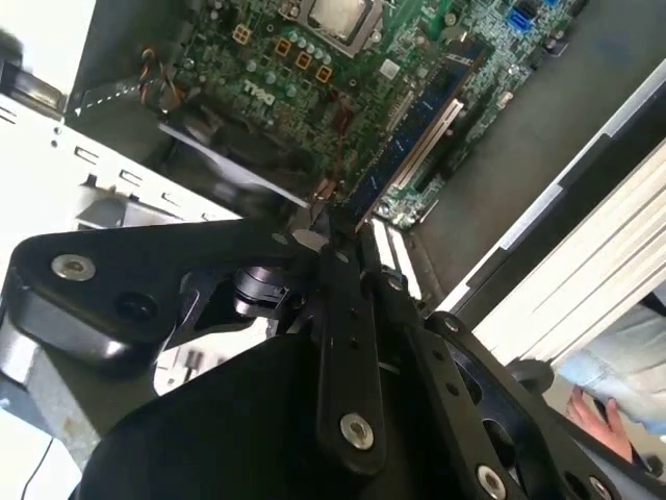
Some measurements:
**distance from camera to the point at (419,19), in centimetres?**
31.3 centimetres

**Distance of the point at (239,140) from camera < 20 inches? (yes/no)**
yes

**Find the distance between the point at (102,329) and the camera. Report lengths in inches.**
2.4 inches

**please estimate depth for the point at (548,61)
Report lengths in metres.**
0.319 metres

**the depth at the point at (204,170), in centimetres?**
22.4 centimetres

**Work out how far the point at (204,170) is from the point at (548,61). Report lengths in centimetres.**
27.8 centimetres

